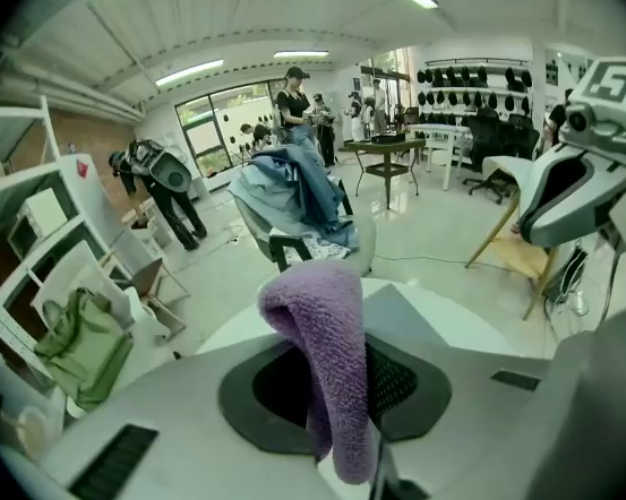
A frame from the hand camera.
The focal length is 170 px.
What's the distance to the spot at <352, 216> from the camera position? The depth is 0.838 meters.
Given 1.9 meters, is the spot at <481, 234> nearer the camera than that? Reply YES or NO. YES
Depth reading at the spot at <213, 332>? The camera is 1.011 meters from the spot at <213, 332>.
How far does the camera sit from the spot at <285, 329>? 0.074 meters, roughly.
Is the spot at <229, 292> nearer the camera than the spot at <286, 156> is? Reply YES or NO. NO
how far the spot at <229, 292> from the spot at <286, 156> Roughly 1.090 meters.
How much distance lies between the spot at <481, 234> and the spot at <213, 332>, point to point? It comes to 2.191 meters.
